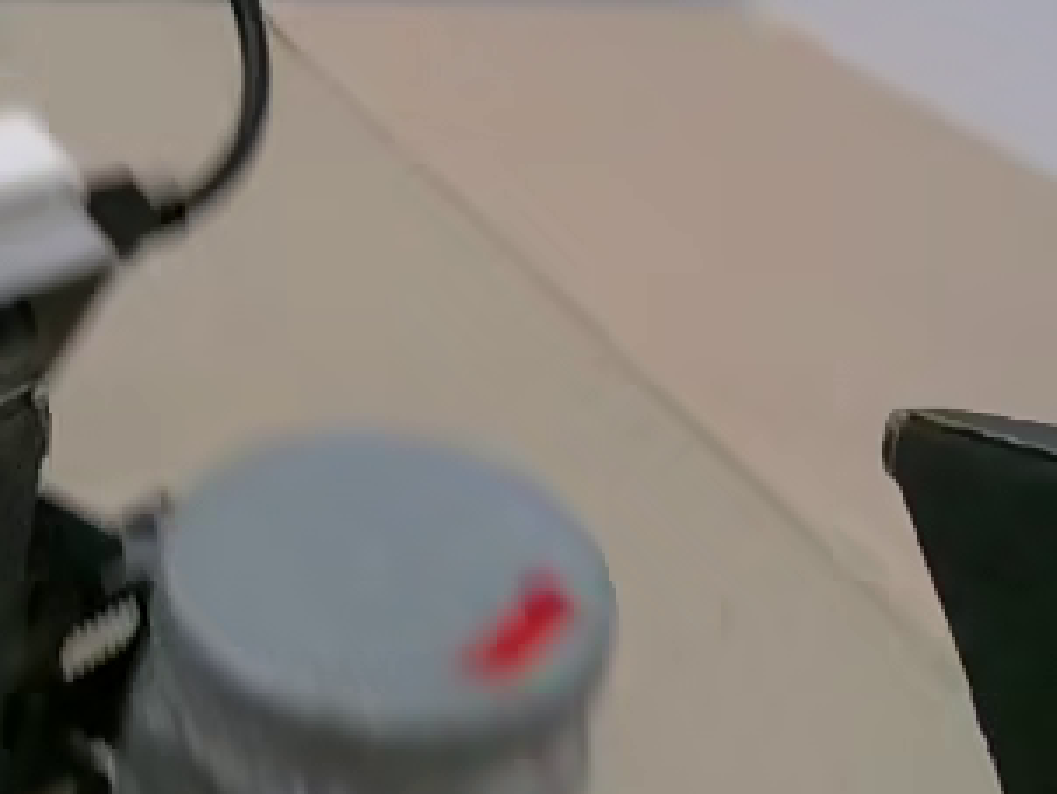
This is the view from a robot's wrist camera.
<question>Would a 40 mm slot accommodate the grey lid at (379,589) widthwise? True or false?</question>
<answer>False</answer>
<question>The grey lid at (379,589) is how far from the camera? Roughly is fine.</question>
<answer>152 mm</answer>
